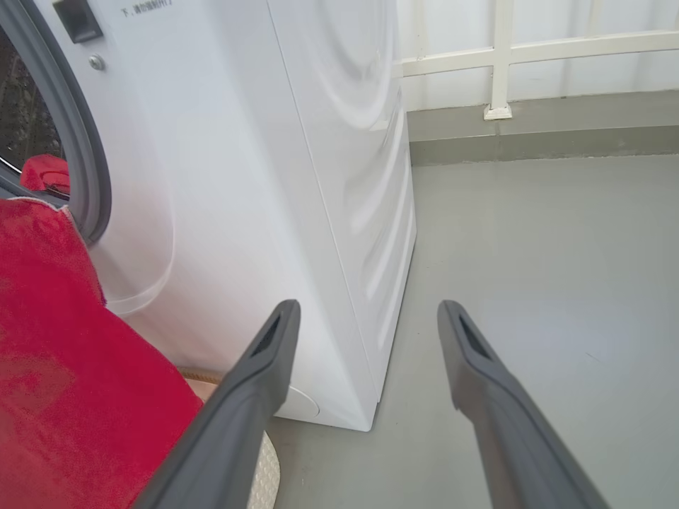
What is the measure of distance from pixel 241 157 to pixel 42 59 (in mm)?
142

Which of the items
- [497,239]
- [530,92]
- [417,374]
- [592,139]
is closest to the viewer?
[417,374]

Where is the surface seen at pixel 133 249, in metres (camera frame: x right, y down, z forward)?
(-0.183, -0.005, 0.316)

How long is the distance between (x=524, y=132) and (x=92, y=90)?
888 mm

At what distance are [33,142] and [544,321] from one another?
0.73 metres

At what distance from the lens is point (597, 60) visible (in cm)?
87.0

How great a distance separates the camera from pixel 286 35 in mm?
203

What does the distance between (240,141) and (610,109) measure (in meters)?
1.02

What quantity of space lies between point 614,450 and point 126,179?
535 mm

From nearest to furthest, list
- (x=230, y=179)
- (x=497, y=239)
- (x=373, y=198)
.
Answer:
(x=230, y=179)
(x=373, y=198)
(x=497, y=239)

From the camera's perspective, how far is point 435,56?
87.0cm

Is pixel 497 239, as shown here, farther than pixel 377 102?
Yes

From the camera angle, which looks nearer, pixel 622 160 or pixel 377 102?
pixel 377 102

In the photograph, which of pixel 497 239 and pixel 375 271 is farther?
pixel 497 239

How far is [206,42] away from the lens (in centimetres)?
15.7

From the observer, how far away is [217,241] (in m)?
0.25

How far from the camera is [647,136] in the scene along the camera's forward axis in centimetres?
73.4

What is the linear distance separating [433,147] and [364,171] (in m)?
0.63

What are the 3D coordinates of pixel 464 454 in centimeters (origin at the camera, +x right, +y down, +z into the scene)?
(14.4, 23.0, 38.9)

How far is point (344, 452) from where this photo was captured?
42.6cm

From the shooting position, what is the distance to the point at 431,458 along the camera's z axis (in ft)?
1.30

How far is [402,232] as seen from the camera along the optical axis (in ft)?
1.83

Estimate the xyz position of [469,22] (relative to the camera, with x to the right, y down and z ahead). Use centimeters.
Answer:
(32.2, -57.7, 82.9)
